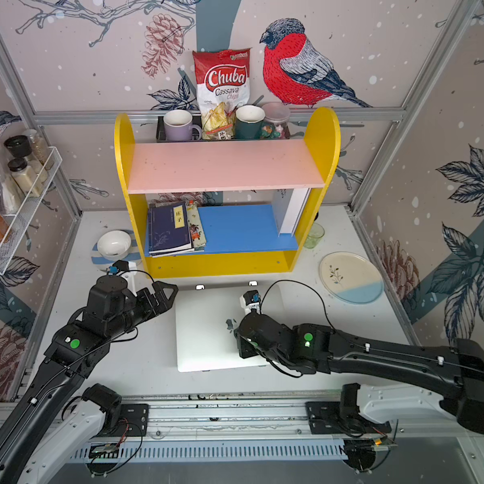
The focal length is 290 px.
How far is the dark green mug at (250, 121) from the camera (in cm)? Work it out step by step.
True size ≈ 10.5 cm
Edge pixels: (250, 103), (250, 139)
Size in the image = 139 - 103 = 36 px
Distance = focal length · true size / size in the image = 290 · 10.5 / 36 = 84.6 cm
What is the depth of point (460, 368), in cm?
43.0
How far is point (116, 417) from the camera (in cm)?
67.7
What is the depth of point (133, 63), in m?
0.859
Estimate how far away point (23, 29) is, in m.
0.782
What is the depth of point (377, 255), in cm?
113.7
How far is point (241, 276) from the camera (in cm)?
102.0
